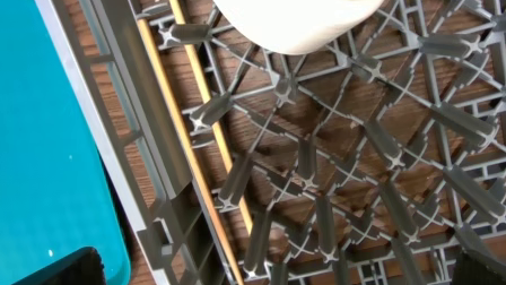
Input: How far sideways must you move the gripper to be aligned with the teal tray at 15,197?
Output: left by 250 mm
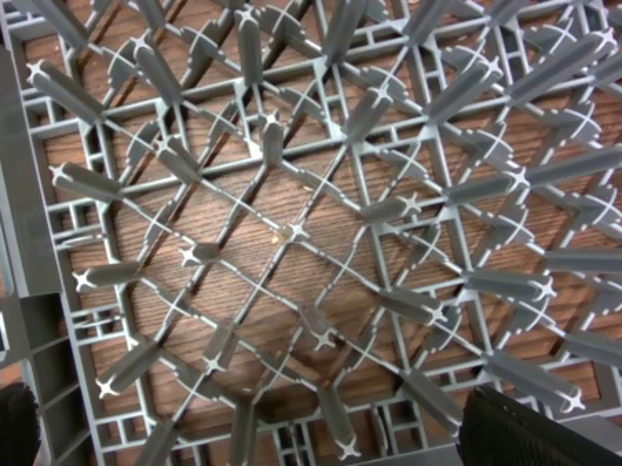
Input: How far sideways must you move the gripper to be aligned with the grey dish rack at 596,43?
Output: right by 160 mm
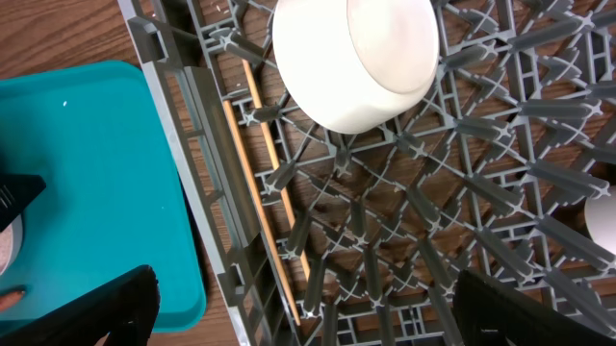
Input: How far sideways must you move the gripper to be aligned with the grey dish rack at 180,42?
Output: left by 104 mm
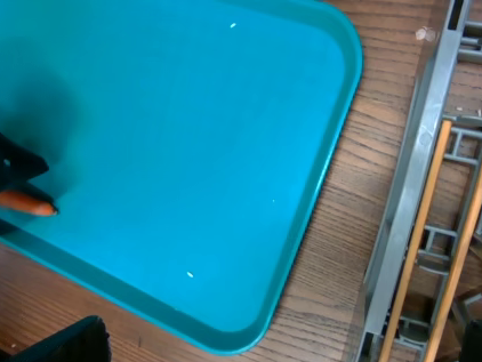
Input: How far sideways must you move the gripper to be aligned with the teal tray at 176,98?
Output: left by 98 mm
